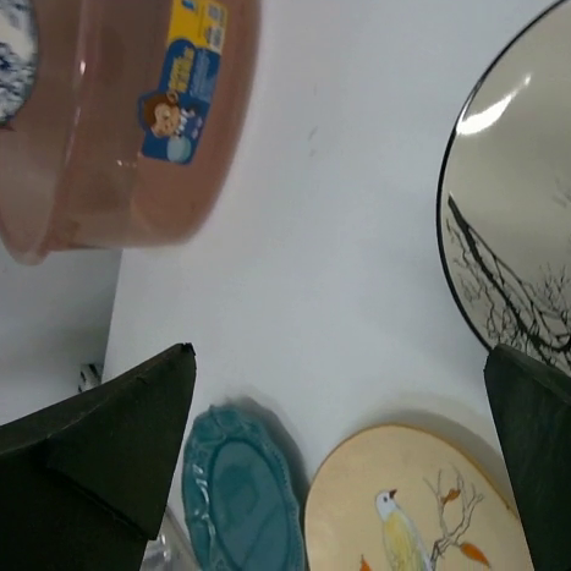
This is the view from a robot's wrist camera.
approach-axis distance from the jaw tips to the cream bird plate located at (397, 503)	2.0 cm
the cream bird plate located at (397, 503) L/R of the fingertips	right
